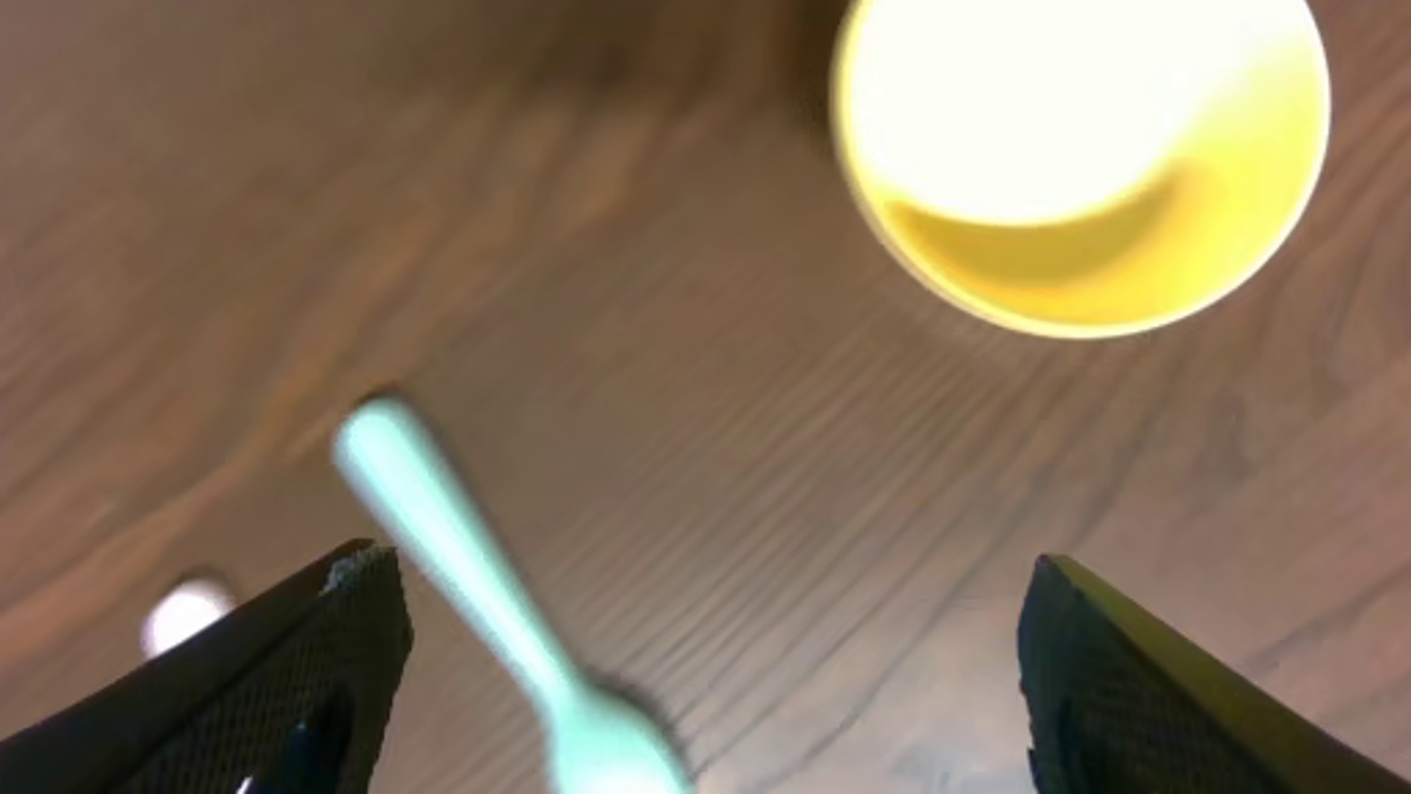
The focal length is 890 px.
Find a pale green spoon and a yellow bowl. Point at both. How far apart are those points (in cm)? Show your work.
Pale green spoon: at (393, 473), depth ≈ 27.0 cm
Yellow bowl: at (1082, 81), depth ≈ 26.6 cm
Difference across the image ≈ 23.9 cm
Depth difference = 27.0 - 26.6 = 0.4 cm
Total distance = sqrt(difference across the image^2 + depth difference^2) = sqrt(23.9^2 + 0.4^2) = 23.9 cm
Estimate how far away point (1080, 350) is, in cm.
26.4
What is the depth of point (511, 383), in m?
0.27
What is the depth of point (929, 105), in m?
0.27
